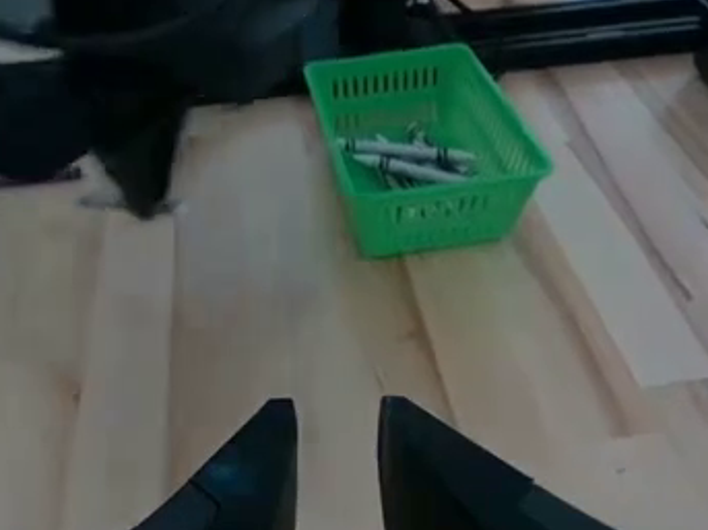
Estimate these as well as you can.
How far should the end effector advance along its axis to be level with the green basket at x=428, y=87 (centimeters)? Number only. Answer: 39.6
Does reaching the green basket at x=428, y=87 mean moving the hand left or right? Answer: right
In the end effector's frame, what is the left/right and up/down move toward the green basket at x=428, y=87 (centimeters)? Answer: right 9.5; up 3.5
